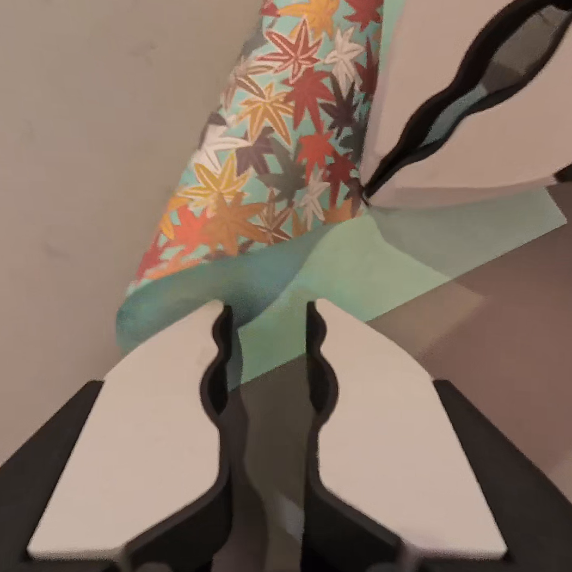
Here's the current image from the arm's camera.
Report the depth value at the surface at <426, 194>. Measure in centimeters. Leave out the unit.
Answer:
13.4
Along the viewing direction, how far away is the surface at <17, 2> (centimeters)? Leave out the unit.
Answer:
17.4
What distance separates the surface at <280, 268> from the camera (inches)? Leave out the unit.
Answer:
5.9
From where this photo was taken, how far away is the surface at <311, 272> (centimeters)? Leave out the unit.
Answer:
15.0
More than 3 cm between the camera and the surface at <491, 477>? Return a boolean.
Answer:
true
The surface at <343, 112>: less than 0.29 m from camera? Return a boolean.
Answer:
true
